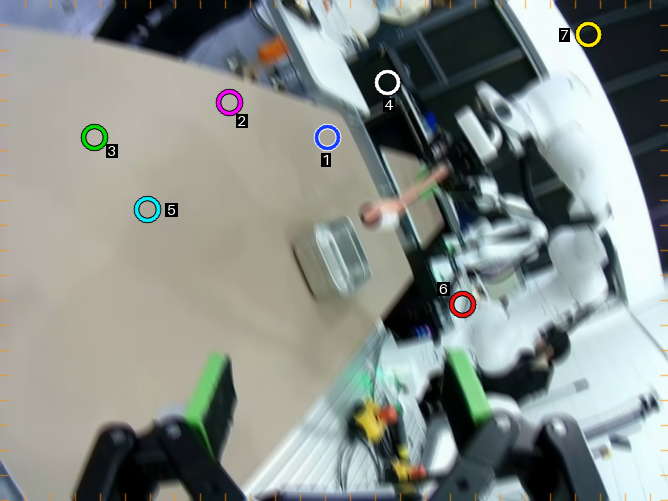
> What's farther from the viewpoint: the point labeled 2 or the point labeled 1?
point labeled 1
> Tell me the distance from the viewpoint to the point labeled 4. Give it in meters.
3.98
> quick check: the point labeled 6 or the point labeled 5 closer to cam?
point labeled 5
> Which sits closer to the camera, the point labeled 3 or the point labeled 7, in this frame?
point labeled 3
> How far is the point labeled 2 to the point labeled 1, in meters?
0.41
